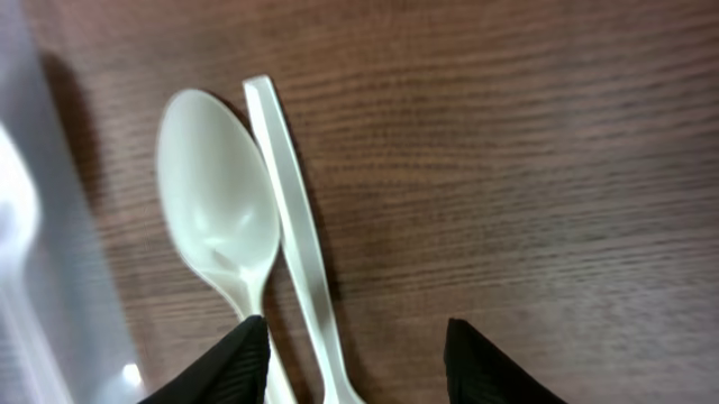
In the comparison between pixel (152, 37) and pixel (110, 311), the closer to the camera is pixel (152, 37).
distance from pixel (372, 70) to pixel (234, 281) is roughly 3.0 in
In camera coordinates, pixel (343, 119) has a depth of 4.2 in.
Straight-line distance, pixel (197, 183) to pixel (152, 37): 1.7 in.
